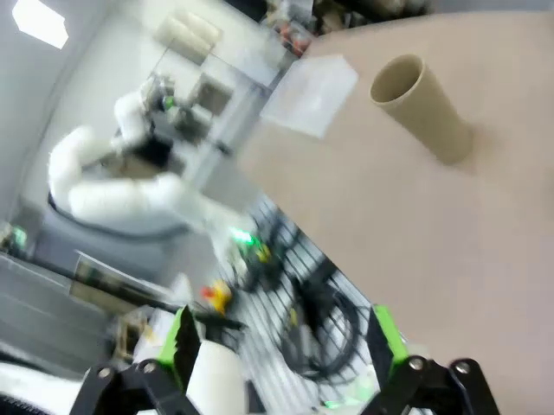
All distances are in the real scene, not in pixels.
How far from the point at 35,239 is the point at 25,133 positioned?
1696 mm

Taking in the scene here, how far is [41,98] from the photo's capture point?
245.1cm

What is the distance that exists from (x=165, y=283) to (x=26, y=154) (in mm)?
2410

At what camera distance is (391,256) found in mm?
434

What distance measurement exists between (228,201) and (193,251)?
731 millimetres

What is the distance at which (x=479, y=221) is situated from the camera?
0.34m

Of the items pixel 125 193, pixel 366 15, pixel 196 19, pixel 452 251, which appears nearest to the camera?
pixel 452 251

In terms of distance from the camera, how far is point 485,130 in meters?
0.38

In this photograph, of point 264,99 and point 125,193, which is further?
point 264,99

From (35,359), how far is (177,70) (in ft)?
11.42

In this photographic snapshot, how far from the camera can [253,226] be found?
106.6 cm

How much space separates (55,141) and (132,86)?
3.930ft

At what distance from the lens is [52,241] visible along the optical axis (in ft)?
11.72

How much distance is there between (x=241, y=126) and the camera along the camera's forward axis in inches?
157.07

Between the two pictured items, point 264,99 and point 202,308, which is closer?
point 202,308

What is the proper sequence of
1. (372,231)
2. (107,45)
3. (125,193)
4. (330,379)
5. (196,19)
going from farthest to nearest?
(196,19), (107,45), (125,193), (330,379), (372,231)

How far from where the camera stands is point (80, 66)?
115.39 inches

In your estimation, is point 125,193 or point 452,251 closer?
point 452,251

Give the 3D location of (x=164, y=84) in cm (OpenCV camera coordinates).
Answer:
(-43.0, -49.2, 104.4)

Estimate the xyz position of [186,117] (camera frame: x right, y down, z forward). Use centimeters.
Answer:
(-120.2, -127.1, 375.8)

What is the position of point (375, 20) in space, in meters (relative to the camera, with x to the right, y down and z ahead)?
(0.657, -1.364, 1.817)

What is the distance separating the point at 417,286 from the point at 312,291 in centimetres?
36.2

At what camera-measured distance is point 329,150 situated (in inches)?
26.67
